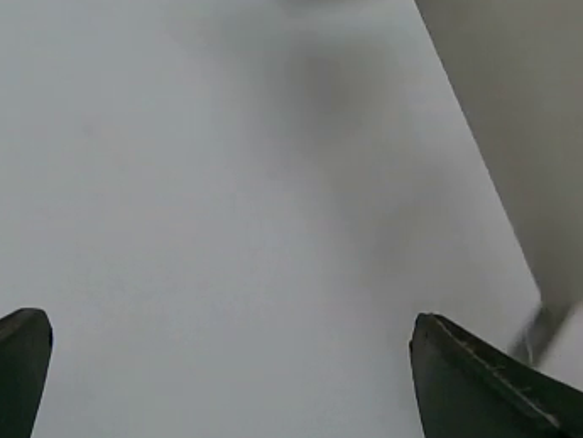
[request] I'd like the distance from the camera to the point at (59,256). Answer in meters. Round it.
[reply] Roughly 0.30 m.
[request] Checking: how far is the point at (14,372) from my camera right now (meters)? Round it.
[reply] I'd say 0.13 m.
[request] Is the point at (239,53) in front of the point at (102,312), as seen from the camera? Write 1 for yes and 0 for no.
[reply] 0
